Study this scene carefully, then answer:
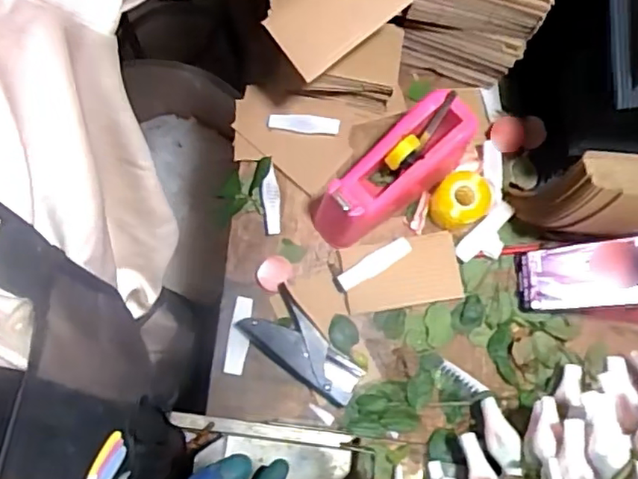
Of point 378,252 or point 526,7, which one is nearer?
point 526,7

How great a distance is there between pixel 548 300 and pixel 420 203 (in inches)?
7.20

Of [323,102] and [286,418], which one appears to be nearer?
[286,418]

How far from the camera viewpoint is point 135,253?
0.45 metres

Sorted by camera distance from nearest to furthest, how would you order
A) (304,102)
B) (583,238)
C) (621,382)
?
(621,382), (583,238), (304,102)

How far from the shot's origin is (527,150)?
727 mm

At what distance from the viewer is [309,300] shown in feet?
2.31

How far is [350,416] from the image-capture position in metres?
0.68

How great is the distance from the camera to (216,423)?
0.65 m

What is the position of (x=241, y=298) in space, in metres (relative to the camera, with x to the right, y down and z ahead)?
(-0.093, 0.071, 0.700)

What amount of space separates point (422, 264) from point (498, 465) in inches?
9.16

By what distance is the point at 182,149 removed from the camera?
4.555 feet

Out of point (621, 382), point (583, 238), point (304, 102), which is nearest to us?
point (621, 382)

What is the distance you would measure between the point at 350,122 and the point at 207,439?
41.2 centimetres

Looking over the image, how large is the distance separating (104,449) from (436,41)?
58.5 cm

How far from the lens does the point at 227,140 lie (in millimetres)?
1390

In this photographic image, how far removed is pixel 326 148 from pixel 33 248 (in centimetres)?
49.7

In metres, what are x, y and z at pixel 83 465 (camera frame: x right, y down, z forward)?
(-0.128, 0.124, 0.317)

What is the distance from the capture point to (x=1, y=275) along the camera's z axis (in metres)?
0.26

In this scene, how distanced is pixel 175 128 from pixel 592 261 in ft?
3.31

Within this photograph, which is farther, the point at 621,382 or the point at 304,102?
the point at 304,102

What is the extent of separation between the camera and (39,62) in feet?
0.86

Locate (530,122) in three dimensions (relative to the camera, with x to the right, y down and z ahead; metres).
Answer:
(0.259, -0.143, 0.729)
